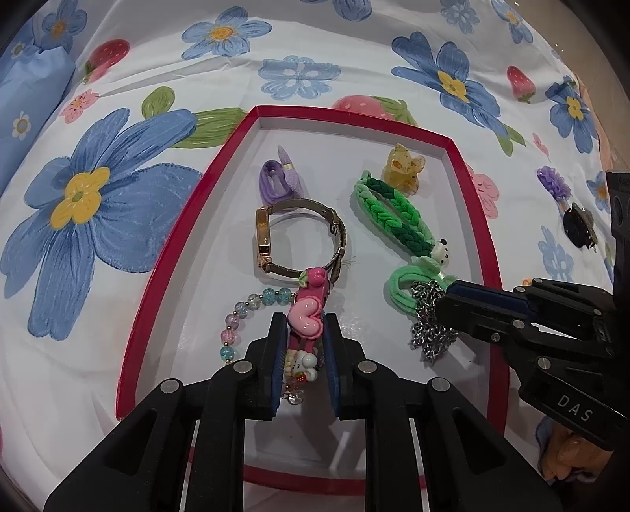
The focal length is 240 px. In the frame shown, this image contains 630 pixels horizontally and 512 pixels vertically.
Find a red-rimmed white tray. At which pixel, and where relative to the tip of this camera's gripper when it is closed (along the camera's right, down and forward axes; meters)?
[164,253], offset (-0.082, -0.039, -0.002)

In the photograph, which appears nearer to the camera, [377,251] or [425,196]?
[377,251]

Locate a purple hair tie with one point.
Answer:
[277, 181]

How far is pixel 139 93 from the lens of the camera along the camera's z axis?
223 mm

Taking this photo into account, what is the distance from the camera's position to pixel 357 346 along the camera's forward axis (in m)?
0.09

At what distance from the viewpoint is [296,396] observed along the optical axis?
0.12m

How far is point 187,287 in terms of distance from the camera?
0.14m

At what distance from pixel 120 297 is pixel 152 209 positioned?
0.233 feet

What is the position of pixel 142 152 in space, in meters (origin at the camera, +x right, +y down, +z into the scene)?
(-0.158, -0.105, 0.183)

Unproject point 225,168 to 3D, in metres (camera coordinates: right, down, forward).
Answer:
(-0.064, -0.074, 0.182)

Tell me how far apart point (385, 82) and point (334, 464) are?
0.41 meters

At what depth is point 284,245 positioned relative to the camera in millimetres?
161

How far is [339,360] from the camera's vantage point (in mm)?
84

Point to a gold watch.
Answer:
(275,245)

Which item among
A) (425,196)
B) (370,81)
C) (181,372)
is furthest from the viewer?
(370,81)

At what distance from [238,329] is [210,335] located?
0.02 meters

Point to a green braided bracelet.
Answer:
[397,212]

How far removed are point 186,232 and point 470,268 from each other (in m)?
0.21

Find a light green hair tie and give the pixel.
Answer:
(401,292)

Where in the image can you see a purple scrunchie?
[553,185]

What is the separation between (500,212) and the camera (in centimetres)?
19.2

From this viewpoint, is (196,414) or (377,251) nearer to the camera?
(196,414)

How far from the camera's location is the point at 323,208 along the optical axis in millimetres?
166
